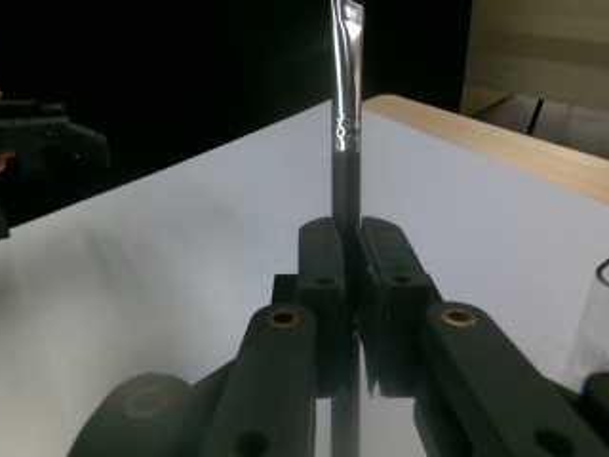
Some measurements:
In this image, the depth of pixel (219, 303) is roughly 317 millimetres.
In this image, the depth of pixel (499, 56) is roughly 1496 millimetres.
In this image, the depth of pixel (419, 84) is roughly 1278 millimetres.
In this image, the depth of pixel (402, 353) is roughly 77 millimetres.
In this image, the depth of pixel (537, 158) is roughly 431 millimetres.
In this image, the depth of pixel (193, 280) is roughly 343 millimetres.
